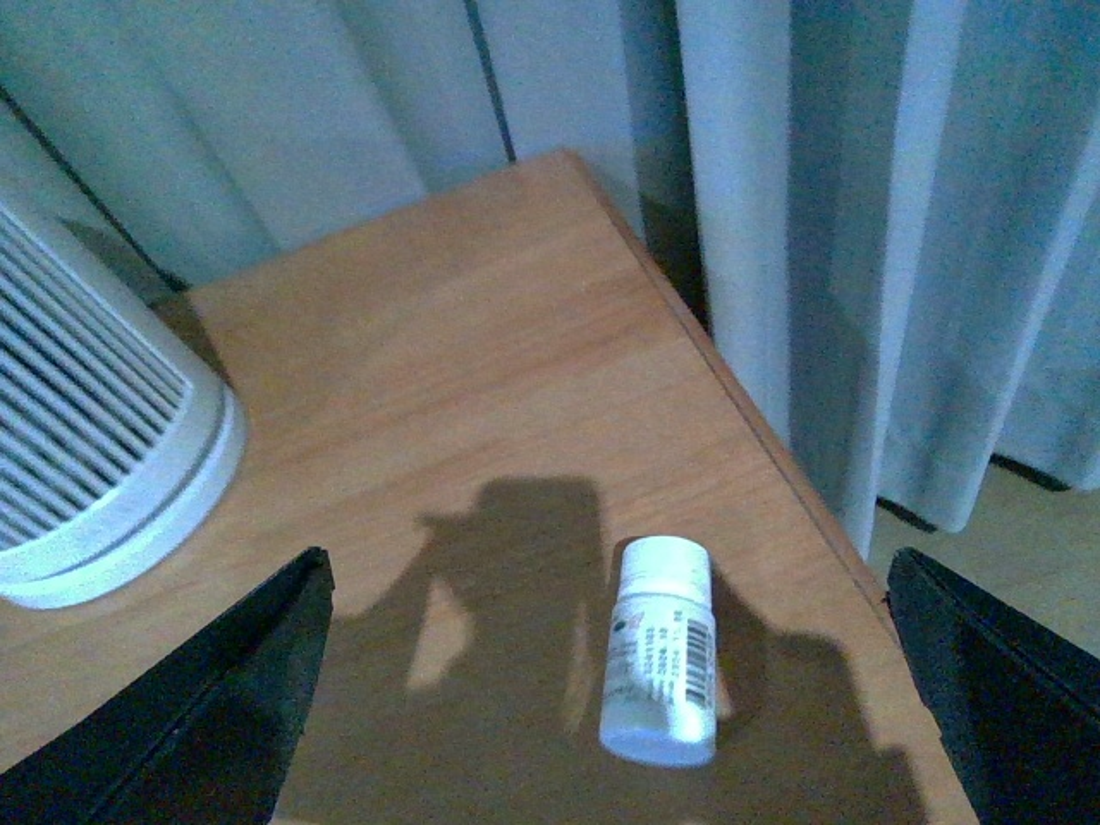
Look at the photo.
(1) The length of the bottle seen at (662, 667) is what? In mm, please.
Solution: 62mm.
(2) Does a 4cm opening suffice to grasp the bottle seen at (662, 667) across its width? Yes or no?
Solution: Yes.
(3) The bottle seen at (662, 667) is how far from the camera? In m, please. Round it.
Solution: 0.18m.
